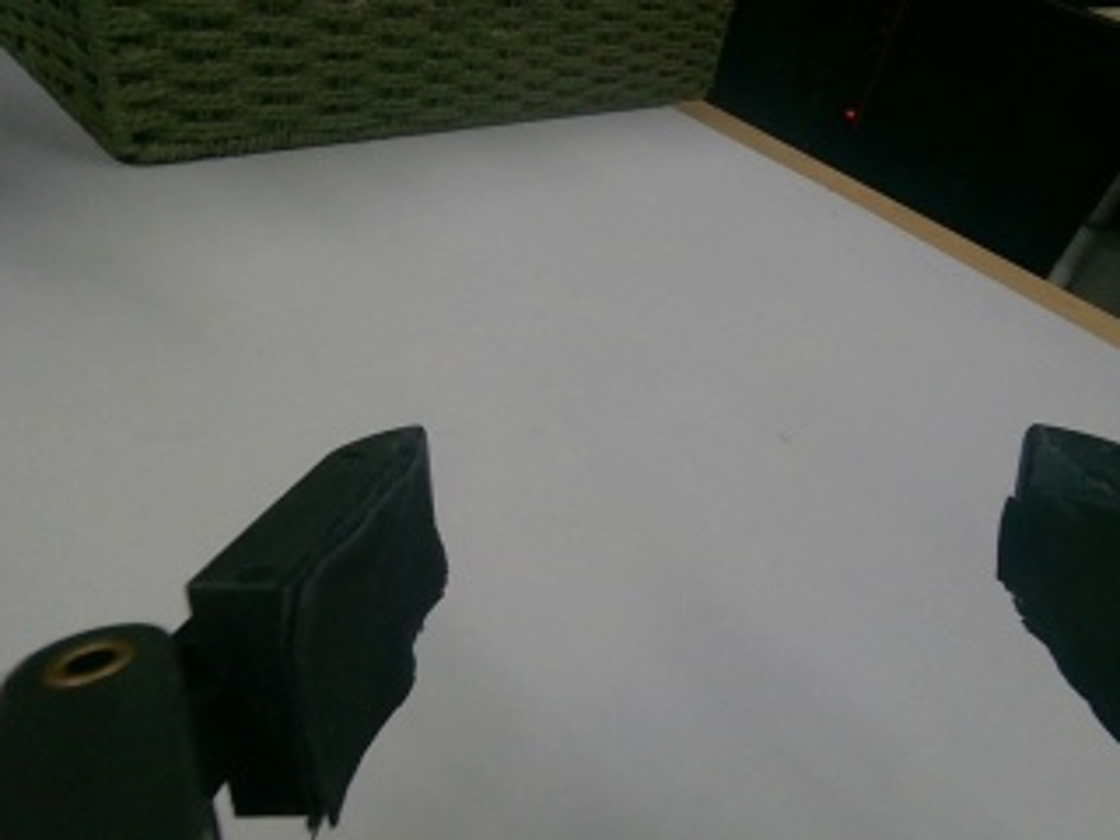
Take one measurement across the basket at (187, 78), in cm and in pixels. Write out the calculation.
Real span ≈ 37.3 cm
Edge pixels: (40, 82), (708, 82)
Apparent span = 708 − 40 = 668 px
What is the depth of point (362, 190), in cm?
33.1
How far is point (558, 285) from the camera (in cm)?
31.0
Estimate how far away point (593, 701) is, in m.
0.175
